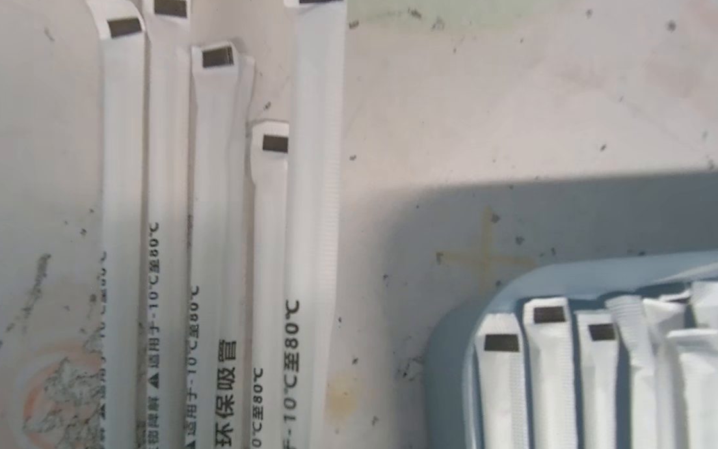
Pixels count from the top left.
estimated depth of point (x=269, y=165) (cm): 14
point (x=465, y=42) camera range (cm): 16
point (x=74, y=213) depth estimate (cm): 12
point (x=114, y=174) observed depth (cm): 12
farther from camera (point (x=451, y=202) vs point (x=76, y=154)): point (x=451, y=202)
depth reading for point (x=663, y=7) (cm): 18
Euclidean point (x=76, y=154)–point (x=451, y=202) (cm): 12
